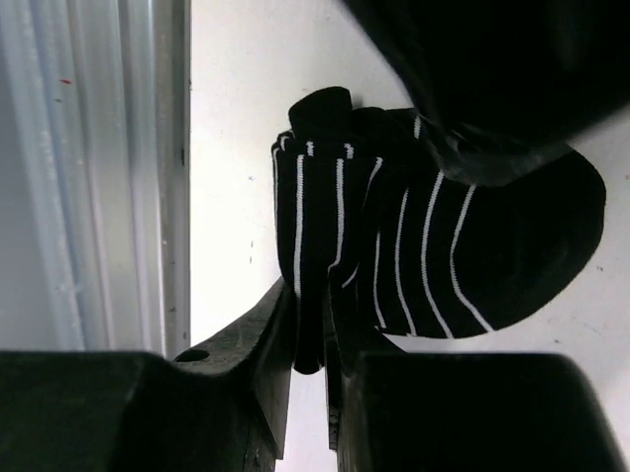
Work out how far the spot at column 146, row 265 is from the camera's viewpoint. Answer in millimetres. about 201 millimeters
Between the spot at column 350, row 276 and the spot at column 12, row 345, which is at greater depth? the spot at column 12, row 345
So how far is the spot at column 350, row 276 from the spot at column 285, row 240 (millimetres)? about 26 millimeters
